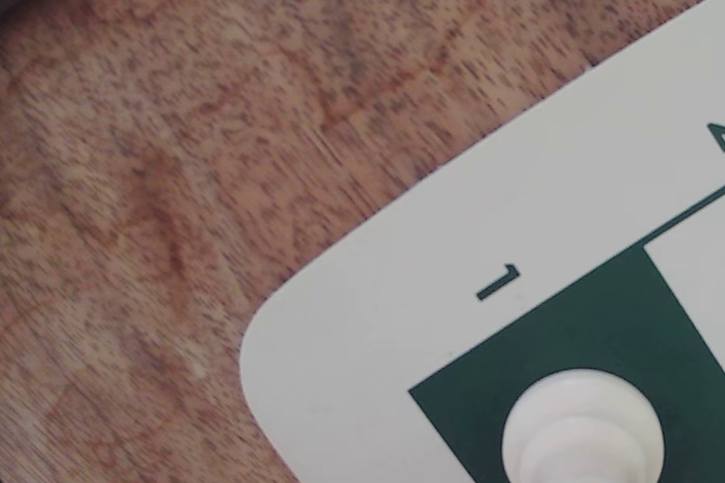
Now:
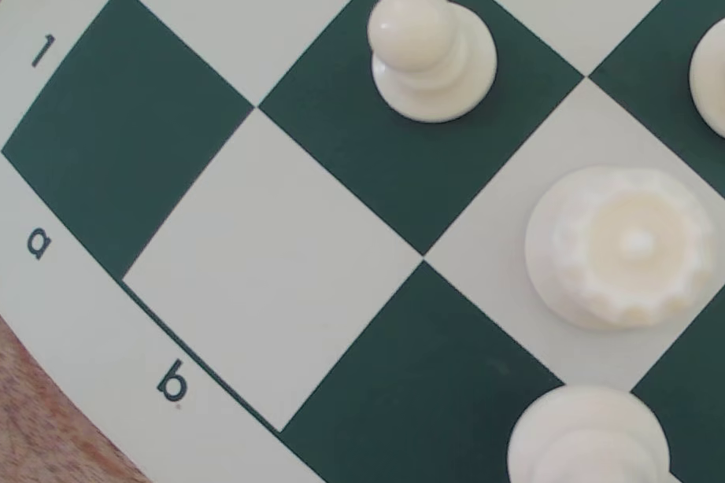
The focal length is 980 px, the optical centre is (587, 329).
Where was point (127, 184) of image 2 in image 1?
out of view
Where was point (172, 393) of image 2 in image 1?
out of view
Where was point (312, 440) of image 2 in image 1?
out of view
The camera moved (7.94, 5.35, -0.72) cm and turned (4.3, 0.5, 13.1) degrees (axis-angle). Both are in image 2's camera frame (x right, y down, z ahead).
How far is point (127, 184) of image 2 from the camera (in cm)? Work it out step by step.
In image 1: out of view, so can't triangulate
Estimated depth ~ 13.7 cm
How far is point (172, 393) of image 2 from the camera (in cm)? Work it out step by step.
In image 1: out of view, so can't triangulate
Estimated depth ~ 14.3 cm
